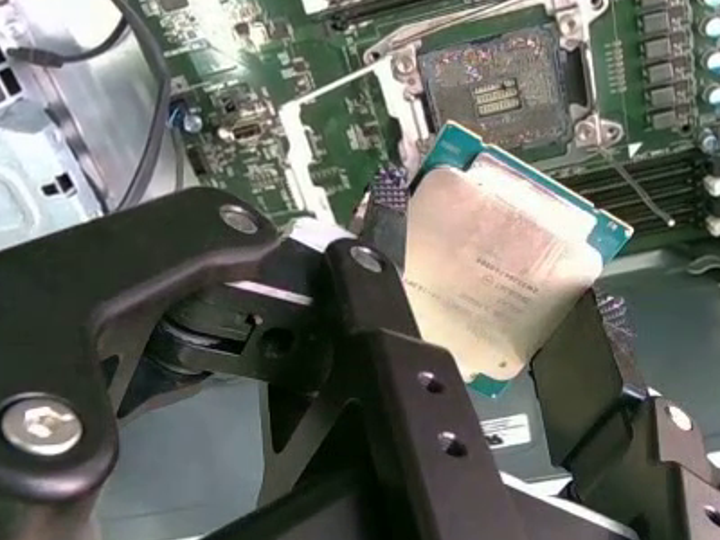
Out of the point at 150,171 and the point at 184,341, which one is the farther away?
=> The point at 150,171.
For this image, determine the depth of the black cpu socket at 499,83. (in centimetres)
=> Around 30.8 centimetres.
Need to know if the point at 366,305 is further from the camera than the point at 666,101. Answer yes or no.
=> No.
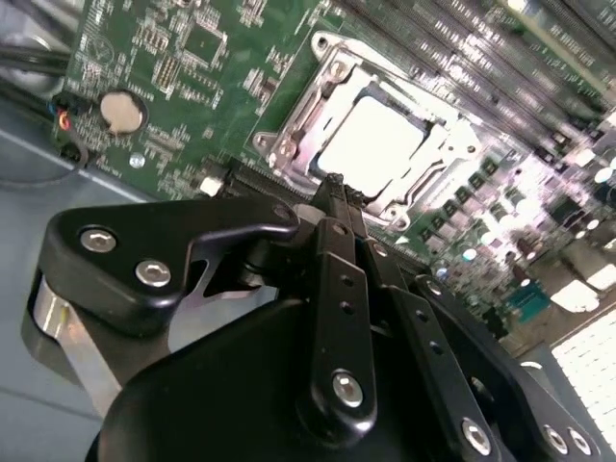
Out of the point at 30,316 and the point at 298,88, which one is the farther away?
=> The point at 298,88.
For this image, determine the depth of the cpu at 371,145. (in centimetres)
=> Around 19.1 centimetres.
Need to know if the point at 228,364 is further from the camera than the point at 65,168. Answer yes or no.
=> No.
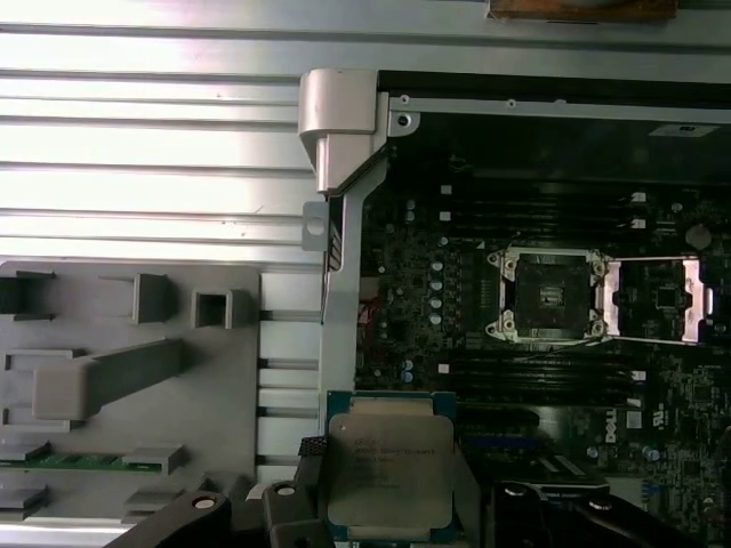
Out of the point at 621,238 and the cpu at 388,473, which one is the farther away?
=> The point at 621,238.
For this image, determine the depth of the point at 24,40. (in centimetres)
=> Around 38.7 centimetres.
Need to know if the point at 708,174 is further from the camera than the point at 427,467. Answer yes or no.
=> Yes.
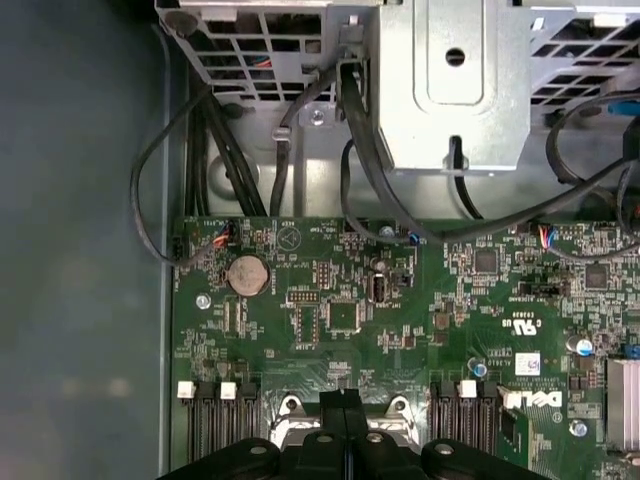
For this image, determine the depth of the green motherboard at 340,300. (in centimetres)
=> Around 20.5 centimetres.
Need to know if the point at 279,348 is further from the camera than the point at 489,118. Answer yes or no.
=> Yes.
